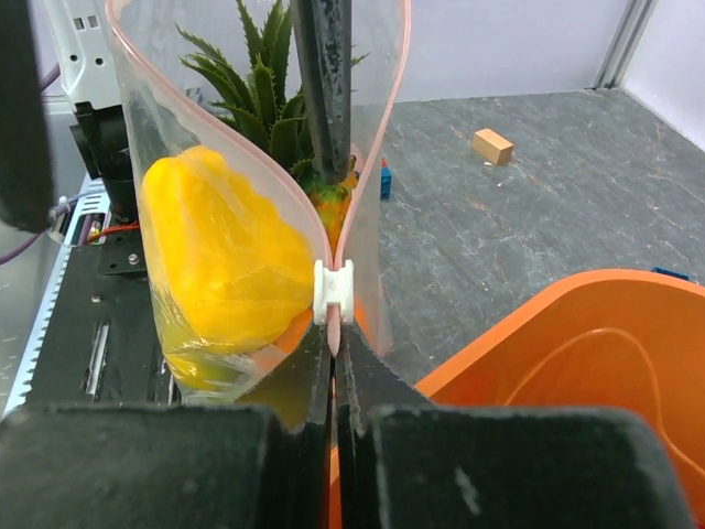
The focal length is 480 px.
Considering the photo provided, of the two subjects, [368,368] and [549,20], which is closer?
[368,368]

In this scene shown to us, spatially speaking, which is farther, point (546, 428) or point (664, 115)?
point (664, 115)

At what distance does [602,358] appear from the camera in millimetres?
294

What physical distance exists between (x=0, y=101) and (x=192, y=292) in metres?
0.113

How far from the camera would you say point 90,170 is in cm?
44.0

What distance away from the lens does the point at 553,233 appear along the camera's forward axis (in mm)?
540

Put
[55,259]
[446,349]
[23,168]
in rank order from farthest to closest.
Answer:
1. [55,259]
2. [446,349]
3. [23,168]

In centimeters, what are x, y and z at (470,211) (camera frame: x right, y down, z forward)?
(13.8, -6.3, 56.1)

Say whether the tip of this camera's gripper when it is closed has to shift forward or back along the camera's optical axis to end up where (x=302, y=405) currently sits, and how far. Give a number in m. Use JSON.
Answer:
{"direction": "back", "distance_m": 0.072}

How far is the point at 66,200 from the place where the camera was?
21.25 inches

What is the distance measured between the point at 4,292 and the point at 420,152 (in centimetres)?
50.3

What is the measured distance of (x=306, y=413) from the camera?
0.073 meters

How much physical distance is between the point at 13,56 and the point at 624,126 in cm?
81.0

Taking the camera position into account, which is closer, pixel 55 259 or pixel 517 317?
pixel 517 317

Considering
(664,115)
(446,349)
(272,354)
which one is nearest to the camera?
(272,354)

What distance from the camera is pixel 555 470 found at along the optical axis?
32 millimetres

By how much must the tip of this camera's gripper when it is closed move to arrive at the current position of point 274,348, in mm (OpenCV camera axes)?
(-25, 16, 40)

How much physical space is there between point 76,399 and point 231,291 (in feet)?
0.887

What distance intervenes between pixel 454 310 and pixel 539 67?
23.54 inches

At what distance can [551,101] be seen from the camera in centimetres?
76.7

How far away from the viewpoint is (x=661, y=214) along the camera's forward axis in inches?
22.51

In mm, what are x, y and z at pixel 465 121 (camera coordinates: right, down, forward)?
(167, -212, 711)

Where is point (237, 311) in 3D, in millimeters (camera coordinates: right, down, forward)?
(-45, 18, 183)

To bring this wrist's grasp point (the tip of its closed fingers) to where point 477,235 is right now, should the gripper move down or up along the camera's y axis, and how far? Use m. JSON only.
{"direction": "up", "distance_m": 0.050}

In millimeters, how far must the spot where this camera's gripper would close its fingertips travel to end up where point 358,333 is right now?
29

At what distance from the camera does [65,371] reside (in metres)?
0.383

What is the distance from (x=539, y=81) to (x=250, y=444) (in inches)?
37.83
